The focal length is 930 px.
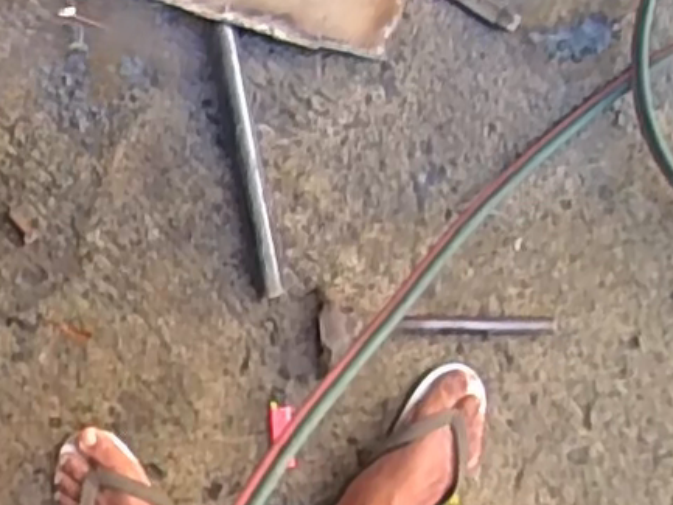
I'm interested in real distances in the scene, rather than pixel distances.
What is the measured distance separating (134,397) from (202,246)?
0.597 feet

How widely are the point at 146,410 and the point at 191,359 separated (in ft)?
0.244

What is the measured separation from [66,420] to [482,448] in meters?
0.462

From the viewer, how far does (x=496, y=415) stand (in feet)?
3.594

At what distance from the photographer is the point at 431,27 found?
1.003m

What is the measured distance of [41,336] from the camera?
1.012m

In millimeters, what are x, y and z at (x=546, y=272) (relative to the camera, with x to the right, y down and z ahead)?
(237, 21, 1080)

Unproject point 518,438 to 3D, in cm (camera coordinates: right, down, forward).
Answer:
(20.6, 20.9, 110.9)

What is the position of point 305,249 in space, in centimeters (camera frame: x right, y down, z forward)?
(-3.5, -0.5, 103.2)

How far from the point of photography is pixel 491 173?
3.419 ft

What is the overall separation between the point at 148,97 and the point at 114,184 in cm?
10.1

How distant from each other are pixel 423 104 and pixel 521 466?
434mm

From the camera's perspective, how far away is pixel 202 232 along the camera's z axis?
1.016 meters

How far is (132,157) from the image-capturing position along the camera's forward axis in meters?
0.996

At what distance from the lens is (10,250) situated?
39.05 inches

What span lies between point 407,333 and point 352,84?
0.923 feet

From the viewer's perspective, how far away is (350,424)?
3.511 feet

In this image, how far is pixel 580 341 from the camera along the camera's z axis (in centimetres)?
108.8
